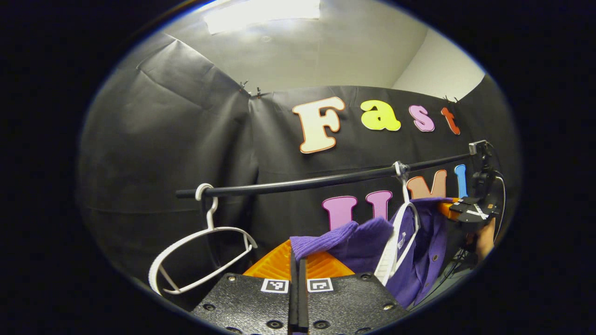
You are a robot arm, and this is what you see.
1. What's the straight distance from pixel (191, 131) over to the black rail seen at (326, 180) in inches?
17.4 in
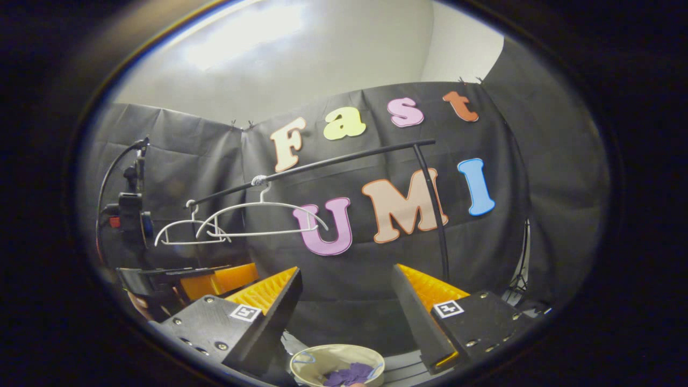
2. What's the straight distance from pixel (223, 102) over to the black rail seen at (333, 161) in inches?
86.4 in
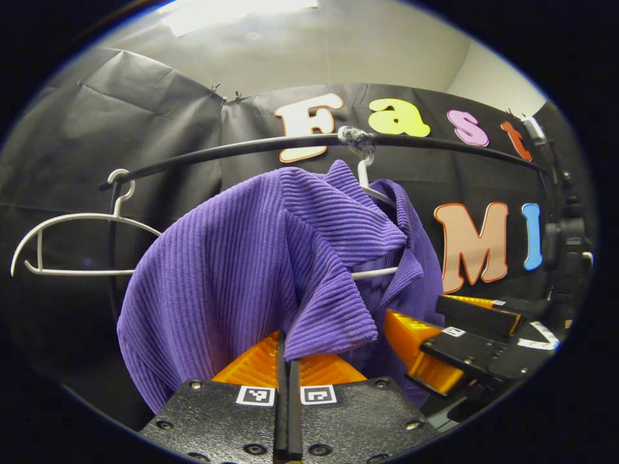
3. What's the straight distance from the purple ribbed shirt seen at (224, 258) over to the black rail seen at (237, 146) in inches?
7.2 in
